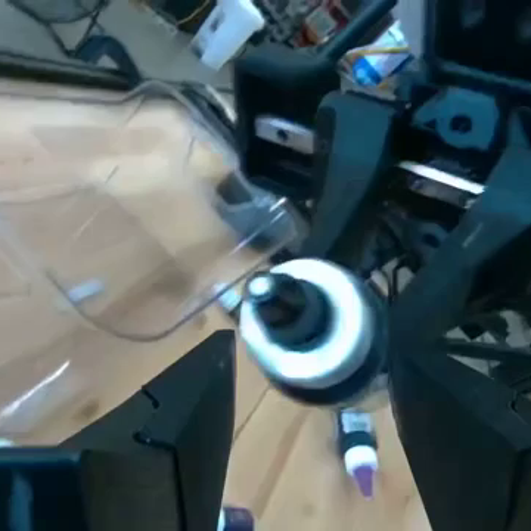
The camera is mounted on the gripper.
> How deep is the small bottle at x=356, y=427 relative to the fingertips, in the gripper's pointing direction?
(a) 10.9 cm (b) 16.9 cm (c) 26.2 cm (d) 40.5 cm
(c)
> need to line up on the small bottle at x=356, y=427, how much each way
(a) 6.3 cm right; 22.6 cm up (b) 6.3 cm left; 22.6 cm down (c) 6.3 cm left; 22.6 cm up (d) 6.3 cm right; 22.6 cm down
(d)
